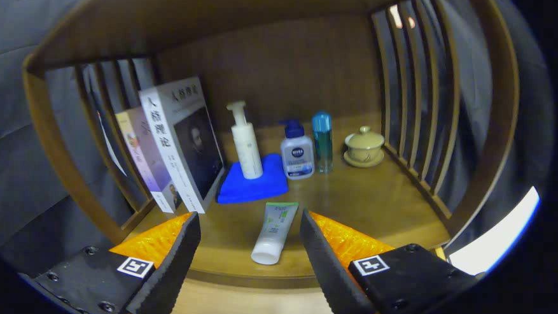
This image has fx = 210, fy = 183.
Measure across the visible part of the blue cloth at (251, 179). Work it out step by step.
Actual size ≈ 12.6 cm
Edge pixels: (221, 187), (283, 172)
Size in pixels = √((283 - 221)² + (187 - 172)²) = 64 px
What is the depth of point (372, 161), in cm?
37.1
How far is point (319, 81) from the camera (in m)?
0.43
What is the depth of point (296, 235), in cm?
26.3
